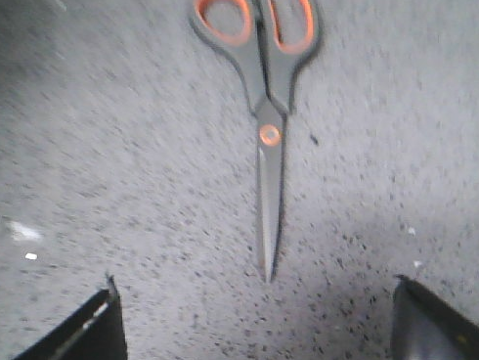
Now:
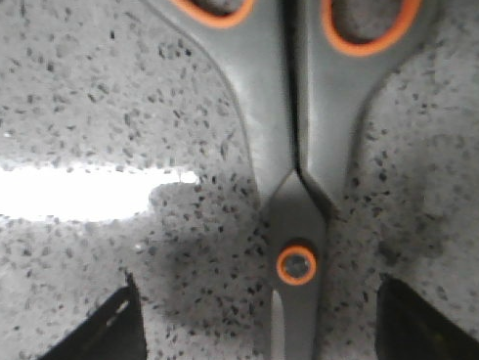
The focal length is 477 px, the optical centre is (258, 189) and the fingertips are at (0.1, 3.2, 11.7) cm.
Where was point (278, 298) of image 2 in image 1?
[261, 152]
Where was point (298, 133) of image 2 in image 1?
[267, 82]
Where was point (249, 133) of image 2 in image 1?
[246, 81]
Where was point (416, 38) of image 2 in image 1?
[313, 46]
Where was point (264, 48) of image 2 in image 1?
[252, 50]
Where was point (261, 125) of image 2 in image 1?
[251, 76]
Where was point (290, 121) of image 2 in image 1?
[264, 76]
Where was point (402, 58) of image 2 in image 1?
[308, 54]
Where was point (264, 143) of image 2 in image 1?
[252, 83]
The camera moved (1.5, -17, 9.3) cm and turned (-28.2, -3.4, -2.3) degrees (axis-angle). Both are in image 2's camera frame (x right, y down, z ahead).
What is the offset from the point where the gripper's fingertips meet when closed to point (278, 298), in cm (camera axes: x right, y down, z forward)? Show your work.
In image 1: (261, 152)
Lens distortion: small
With the camera's turn undone = (261, 152) rotated by (28.2, 3.4, 2.3) degrees = (300, -116)
Shift in y = -116 - 298 = -414 px
Pixels from centre = -116 - 189 = -305 px
Depth = (focal length * move down - pixels from centre * move ahead) / shift = (477 * (-17) - (-305) * 9.3) / (-414) = (-8109 - (-2836.5)) / (-414) = -5272.5 / (-414) = 12.7 cm
Right of the camera = (x - centre x) * depth / focal length = (278 - 258) * 12.7 / 477 = 0.5 cm
Down from the camera = (y - centre y) * depth / focal length = (298 - 189) * 12.7 / 477 = 2.9 cm
From the fingertips = (right, down, depth) - fingertips = (0.5, 2.9, 12.7) - (0.1, 3.2, 11.7) = (0.4, -0.3, 1.0) cm
Would closing now pinch that exact spot? maybe
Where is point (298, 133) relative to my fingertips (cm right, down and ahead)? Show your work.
In image 1: (267, 82)
Lens distortion: small
With the camera's turn undone = (267, 82) rotated by (28.2, 3.4, 2.3) degrees = (314, -223)
Shift in y = -223 - 133 = -356 px
Pixels from centre = -223 - 189 = -412 px
Depth = (focal length * move down - pixels from centre * move ahead) / shift = (477 * (-17) - (-412) * 9.3) / (-356) = (-8109 - (-3831.6)) / (-356) = -4277.4 / (-356) = 12.0 cm
Right of the camera = (x - centre x) * depth / focal length = (298 - 258) * 12.0 / 477 = 1.0 cm
Down from the camera = (y - centre y) * depth / focal length = (133 - 189) * 12.0 / 477 = -1.4 cm
From the fingertips = (right, down, depth) - fingertips = (1.0, -1.4, 12.0) - (0.1, 3.2, 11.7) = (0.9, -4.6, 0.3) cm
Would closing now pinch that exact spot? no
